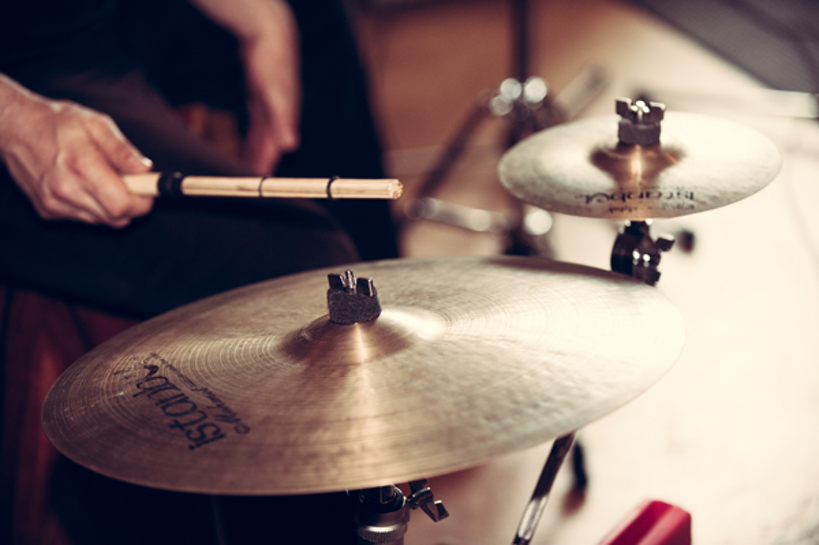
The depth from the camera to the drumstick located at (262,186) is 77.2 cm.
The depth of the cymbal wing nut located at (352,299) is 70.4 cm.
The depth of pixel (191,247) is 96.4 cm.
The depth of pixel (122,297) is 93.3 cm.
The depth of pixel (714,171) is 80.1 cm.
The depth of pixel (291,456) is 60.1 cm.
